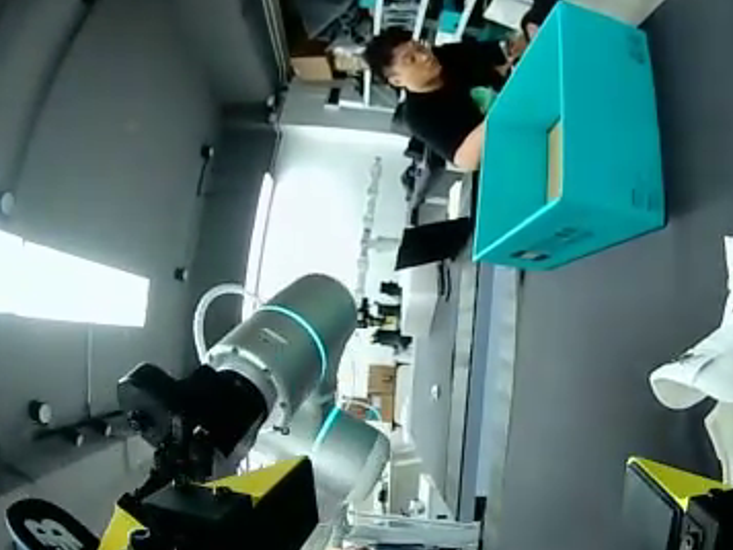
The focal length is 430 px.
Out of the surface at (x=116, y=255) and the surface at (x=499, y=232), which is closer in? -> The surface at (x=499, y=232).
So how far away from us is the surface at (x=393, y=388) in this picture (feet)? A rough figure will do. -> Roughly 14 feet.
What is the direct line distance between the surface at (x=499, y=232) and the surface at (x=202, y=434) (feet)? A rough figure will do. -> Roughly 2 feet.
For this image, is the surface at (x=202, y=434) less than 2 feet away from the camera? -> Yes.
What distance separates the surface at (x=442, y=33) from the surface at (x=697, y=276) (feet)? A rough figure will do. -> Roughly 13 feet.
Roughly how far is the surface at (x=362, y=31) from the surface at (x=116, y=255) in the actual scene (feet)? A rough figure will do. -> Roughly 10 feet.
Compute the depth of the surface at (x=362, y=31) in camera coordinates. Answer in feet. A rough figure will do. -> Roughly 11 feet.
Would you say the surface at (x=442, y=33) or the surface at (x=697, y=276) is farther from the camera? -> The surface at (x=442, y=33).
